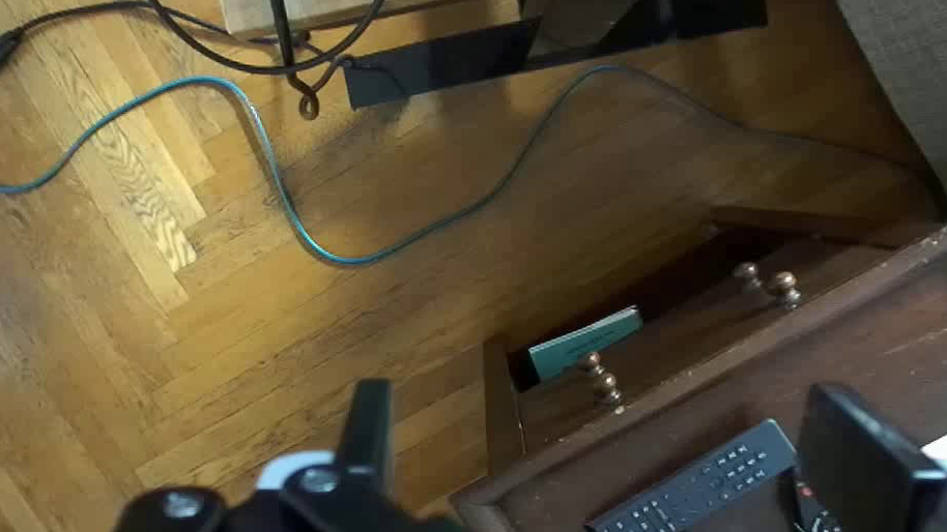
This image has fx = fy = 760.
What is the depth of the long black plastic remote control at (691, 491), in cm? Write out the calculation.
True span ~ 4.3 cm
Edge pixels: (680, 471), (706, 517)
Span in the image = sqrt((706 - 680)**2 + (517 - 471)**2) = 53 px
Distance from the camera = focal length * true span / span in the image = 760 * 4.3 / 53 = 61.7 cm
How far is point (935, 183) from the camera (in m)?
1.298
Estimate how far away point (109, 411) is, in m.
1.405
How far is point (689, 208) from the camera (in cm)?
132.2
